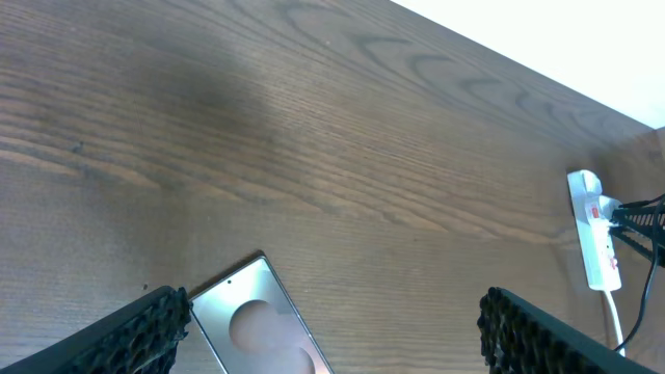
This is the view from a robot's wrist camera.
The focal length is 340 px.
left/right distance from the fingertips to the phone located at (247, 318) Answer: Left by 3.1 inches
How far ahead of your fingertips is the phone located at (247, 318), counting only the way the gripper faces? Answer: 5.9 inches
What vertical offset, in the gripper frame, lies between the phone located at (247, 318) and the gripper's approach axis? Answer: Down by 6.7 inches
